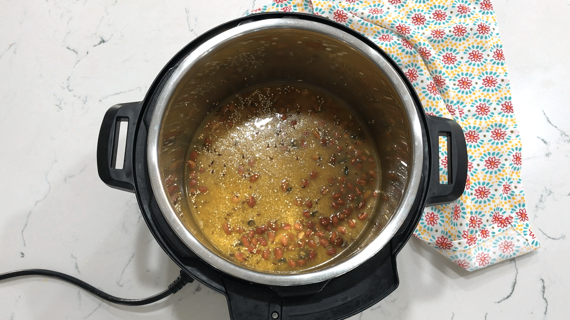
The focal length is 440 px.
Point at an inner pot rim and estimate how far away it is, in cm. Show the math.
Pixel: (306, 276)
Edge pixels: (147, 152), (423, 159)
Apparent size = sqrt((423 - 147)**2 + (159 - 152)**2) = 276 px
Actual size ~ 22.9 cm
Distance from the camera = focal length * actual size / apparent size = 440 * 22.9 / 276 = 36.5 cm
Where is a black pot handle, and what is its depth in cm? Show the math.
Pixel: (112, 145)
Edge pixels: (113, 187), (122, 103)
Apparent size = sqrt((122 - 113)**2 + (187 - 103)**2) = 84 px
Actual size ~ 7.2 cm
Distance from the camera = focal length * actual size / apparent size = 440 * 7.2 / 84 = 37.7 cm
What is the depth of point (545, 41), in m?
0.534
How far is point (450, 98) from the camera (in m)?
0.485
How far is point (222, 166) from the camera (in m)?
0.475
